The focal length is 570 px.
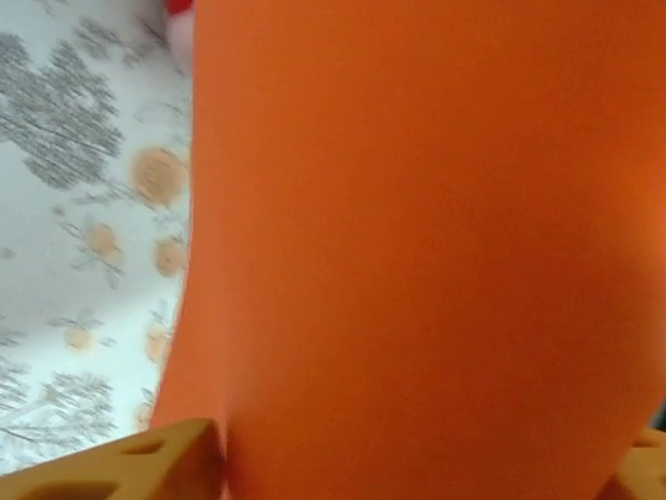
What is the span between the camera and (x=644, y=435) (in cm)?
7.8

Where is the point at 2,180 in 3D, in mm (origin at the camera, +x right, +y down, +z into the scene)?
(-123, -26, 221)

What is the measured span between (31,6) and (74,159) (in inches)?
2.39

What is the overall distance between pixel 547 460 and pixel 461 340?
0.02m

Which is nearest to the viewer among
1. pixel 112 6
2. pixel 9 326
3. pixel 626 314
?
pixel 626 314

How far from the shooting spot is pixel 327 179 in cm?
6.4

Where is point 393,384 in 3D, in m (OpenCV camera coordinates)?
(0.007, 0.015, 0.065)

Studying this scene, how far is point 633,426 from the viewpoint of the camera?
0.204 feet

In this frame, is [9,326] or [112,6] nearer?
[9,326]

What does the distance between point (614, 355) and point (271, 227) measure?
4.2 centimetres

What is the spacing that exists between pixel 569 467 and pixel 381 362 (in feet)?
0.08

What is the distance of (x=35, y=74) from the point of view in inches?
9.05

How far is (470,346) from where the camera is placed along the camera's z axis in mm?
61

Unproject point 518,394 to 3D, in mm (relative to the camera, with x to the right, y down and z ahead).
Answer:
(20, 16, 61)

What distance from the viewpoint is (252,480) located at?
3.30 inches

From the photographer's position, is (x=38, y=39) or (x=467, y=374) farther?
(x=38, y=39)

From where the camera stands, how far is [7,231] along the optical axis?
22.3cm

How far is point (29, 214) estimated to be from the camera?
0.23 metres

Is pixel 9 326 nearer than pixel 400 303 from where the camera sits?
No

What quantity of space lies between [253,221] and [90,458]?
0.128 feet

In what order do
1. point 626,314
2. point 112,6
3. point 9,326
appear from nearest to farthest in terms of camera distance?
point 626,314 < point 9,326 < point 112,6

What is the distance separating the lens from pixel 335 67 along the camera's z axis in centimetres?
6.0

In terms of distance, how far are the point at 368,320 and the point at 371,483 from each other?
0.069 ft
